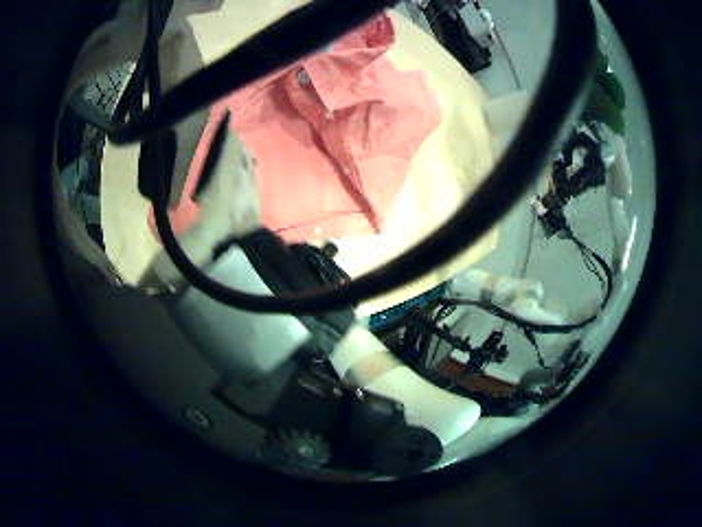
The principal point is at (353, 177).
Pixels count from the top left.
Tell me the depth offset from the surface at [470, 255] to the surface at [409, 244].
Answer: -5.7in
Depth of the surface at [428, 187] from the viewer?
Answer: 13.4in
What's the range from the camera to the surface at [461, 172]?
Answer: 16.5in
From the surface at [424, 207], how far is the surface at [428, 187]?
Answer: 1.7in
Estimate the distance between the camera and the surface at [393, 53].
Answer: 12.4in
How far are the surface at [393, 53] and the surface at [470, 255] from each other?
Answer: 25.2in
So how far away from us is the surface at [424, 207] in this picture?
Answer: 13.0in
